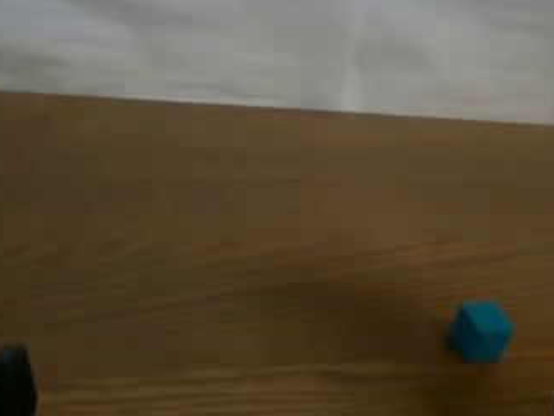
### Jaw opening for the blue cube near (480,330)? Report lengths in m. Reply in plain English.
The true width of the blue cube near (480,330) is 0.039 m.

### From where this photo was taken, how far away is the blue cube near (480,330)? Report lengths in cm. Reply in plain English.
The blue cube near (480,330) appears at a camera distance of 34.2 cm.

